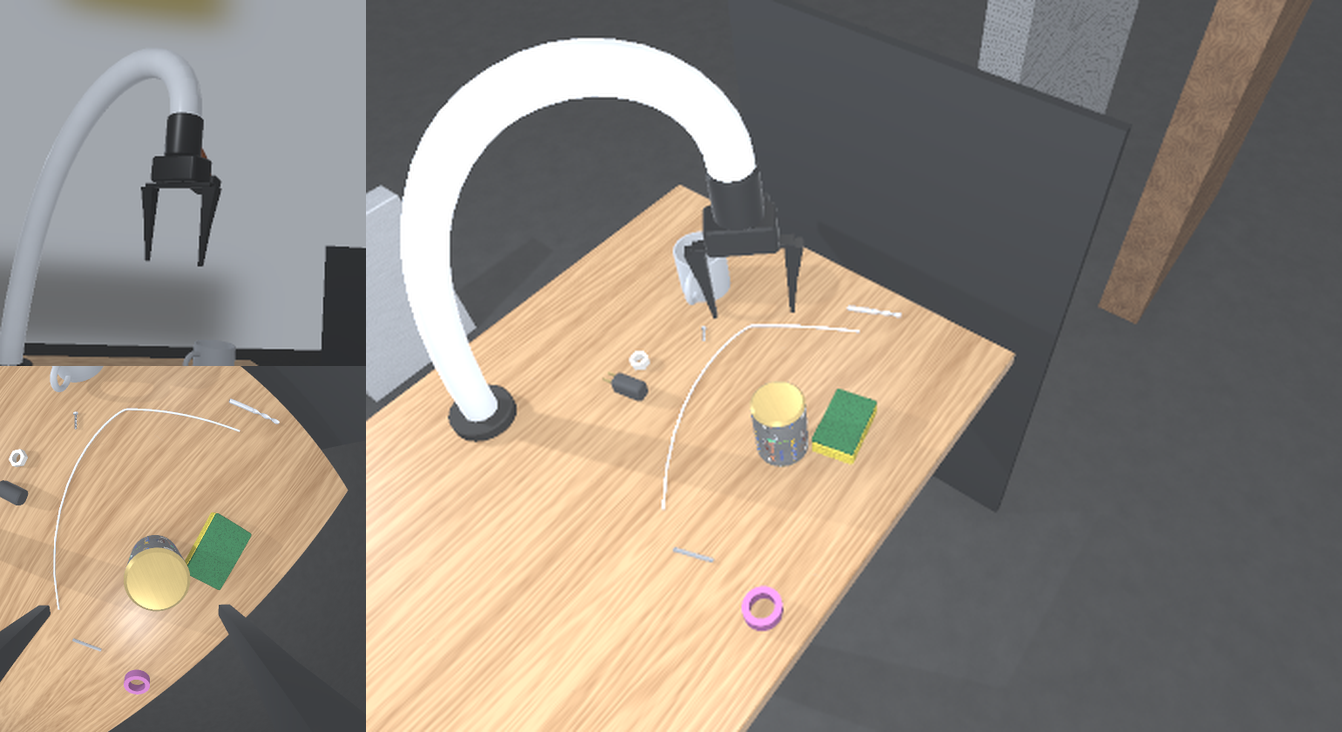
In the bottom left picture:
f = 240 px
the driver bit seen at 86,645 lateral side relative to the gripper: left
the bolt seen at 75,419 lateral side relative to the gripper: left
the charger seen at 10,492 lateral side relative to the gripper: left
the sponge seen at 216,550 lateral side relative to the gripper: right
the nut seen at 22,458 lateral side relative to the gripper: left
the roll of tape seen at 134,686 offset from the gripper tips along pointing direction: 0.247 m
